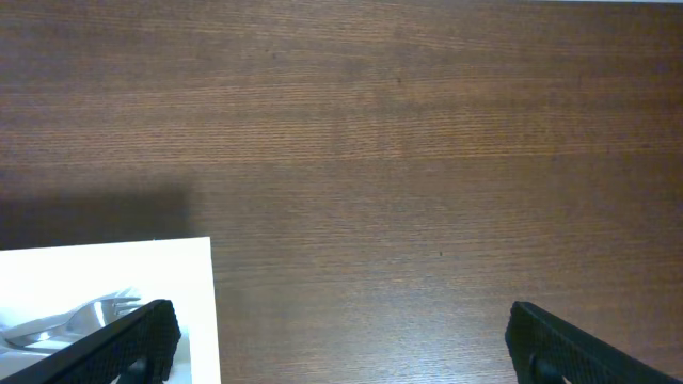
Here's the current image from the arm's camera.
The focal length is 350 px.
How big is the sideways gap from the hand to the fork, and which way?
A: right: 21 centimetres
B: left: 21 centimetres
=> B
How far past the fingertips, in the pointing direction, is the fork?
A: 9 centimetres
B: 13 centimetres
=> B
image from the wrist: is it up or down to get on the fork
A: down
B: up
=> A
